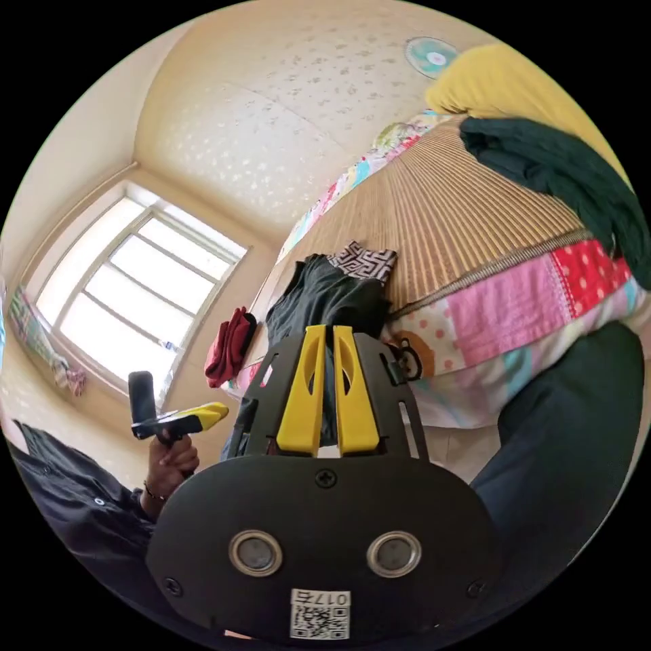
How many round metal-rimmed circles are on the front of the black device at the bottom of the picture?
Two circles
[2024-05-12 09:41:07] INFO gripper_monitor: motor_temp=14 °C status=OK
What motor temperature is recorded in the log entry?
The recorded motor temperature is 14 °C.
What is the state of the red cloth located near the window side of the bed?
Folded
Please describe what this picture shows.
A fisheye view of a bedroom shows a black and yellow gripper in front of a bed with a slatted mat and several pieces of cloth on it, while a person's hand holds a similar device near a window.
Tell me which of the red cloth at pixel (230, 342) and the spot at (216, 270) is more distant from the lens.
the spot at (216, 270)
